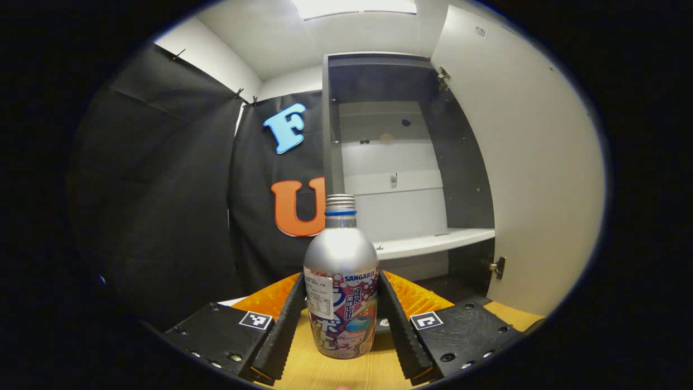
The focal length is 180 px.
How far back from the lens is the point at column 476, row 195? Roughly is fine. approx. 35cm
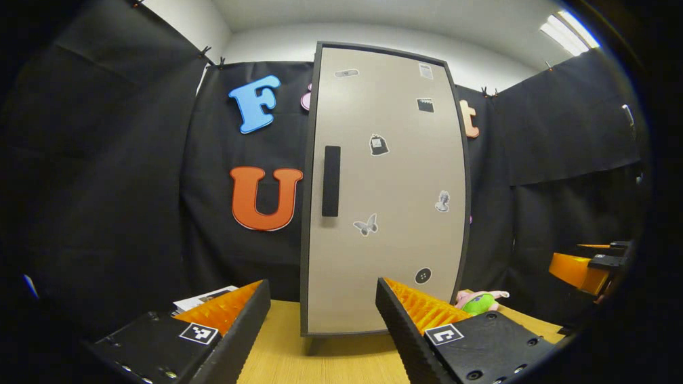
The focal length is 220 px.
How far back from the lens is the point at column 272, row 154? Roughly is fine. approx. 86cm
